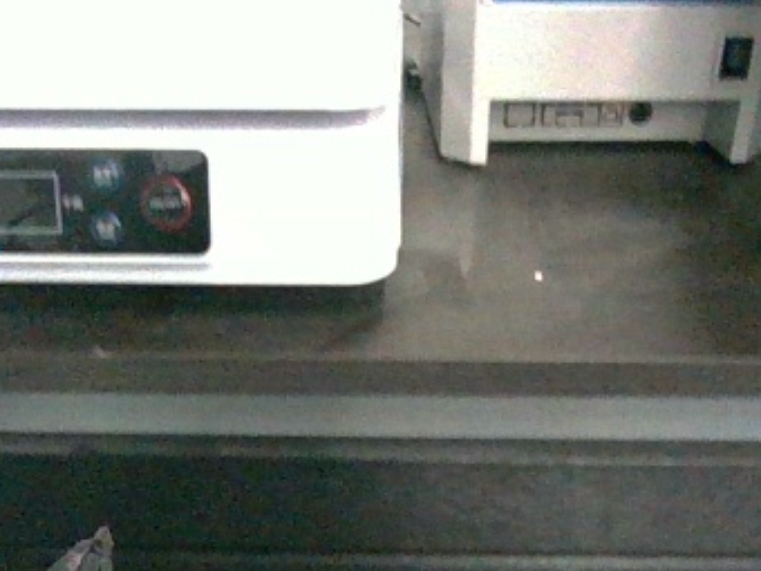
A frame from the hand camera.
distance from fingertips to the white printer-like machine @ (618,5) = 41 cm
